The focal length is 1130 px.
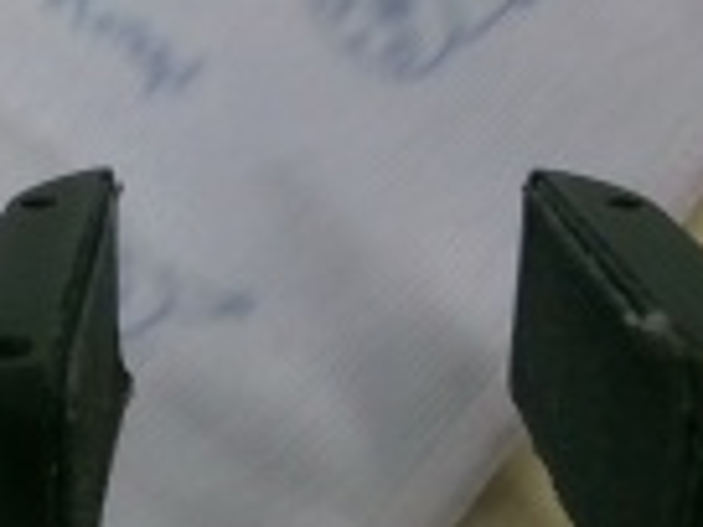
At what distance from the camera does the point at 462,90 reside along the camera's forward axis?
150 mm

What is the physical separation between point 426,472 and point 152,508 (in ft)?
0.10

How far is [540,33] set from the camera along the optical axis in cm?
15.3

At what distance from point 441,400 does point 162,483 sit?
0.03 m

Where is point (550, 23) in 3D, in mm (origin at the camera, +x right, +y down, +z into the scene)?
(26, -33, 153)

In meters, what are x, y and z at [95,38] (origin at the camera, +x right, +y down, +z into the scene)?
(-0.037, -0.032, 0.157)

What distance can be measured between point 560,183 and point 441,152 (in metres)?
0.05

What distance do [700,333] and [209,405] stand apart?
7.2cm

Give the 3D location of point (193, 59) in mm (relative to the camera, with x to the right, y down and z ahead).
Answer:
(-22, -29, 154)

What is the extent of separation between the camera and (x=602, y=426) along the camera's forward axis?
0.280ft

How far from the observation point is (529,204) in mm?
98

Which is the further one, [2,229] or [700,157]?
[700,157]

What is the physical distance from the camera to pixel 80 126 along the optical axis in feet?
0.50

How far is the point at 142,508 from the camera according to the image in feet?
0.43

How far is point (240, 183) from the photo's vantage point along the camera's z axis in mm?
147

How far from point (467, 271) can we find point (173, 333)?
0.04 meters

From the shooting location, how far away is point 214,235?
0.475ft

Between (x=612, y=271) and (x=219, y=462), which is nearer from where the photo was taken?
(x=612, y=271)

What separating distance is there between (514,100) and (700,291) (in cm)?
7.2

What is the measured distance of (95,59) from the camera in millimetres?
155
